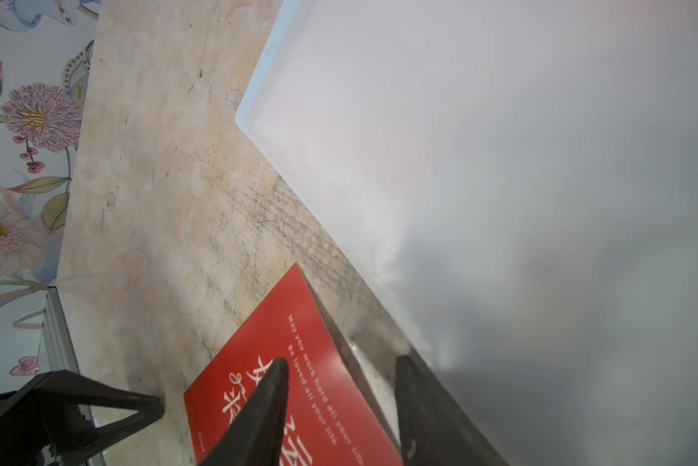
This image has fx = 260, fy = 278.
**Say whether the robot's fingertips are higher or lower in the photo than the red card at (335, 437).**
higher

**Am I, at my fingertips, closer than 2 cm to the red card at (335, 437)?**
no

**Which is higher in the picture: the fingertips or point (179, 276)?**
point (179, 276)

